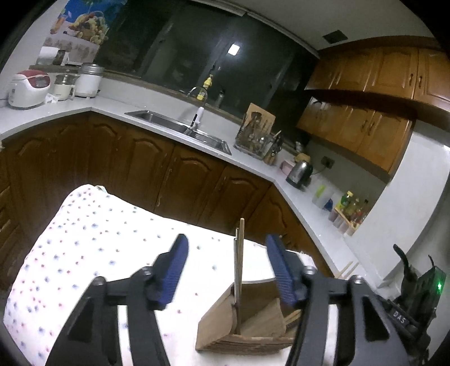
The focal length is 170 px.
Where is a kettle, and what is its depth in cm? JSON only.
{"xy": [299, 176], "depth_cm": 130.2}
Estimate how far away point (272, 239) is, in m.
0.106
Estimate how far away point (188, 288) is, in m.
0.278
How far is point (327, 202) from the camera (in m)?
1.187
